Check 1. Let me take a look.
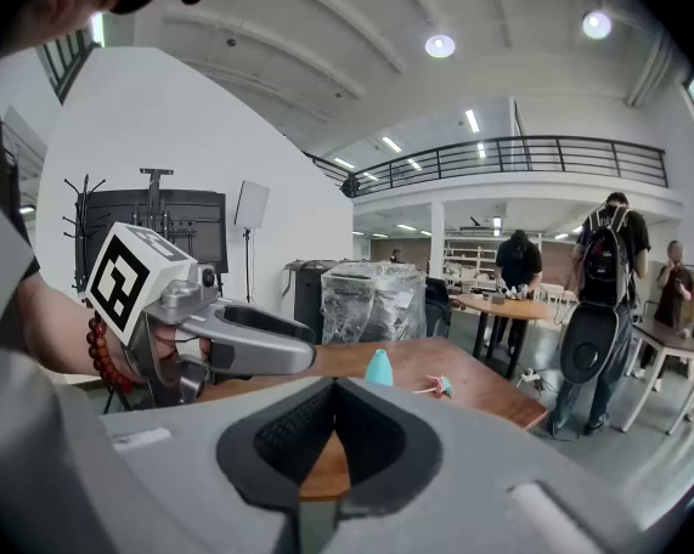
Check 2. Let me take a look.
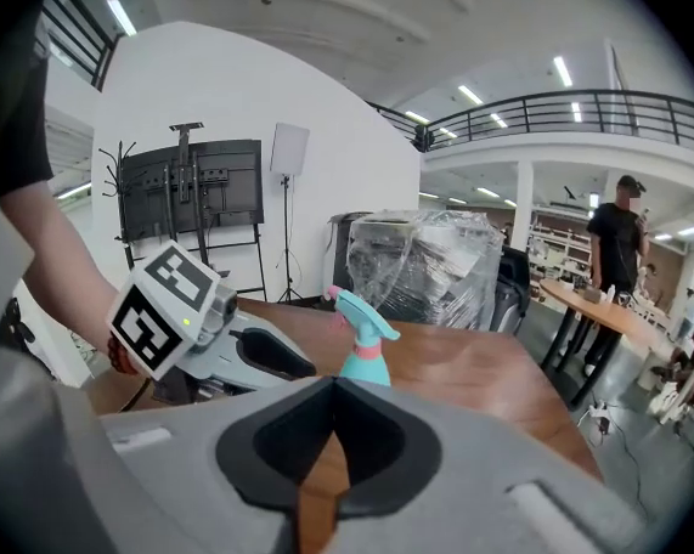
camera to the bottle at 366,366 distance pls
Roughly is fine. Depth: 0.18 m.
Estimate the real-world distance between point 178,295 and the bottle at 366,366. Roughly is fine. That's roughly 0.18 m.
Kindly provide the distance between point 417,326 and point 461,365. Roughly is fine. Estimated: 0.17 m.
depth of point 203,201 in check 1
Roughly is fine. 1.13 m from the camera.
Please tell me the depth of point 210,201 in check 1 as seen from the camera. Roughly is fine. It's about 1.18 m away.
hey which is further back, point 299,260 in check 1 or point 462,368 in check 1 Farther: point 299,260 in check 1
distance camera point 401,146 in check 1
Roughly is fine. Depth: 3.77 m.
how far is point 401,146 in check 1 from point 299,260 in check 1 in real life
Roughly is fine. Looks like 3.90 m.
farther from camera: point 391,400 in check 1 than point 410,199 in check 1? no
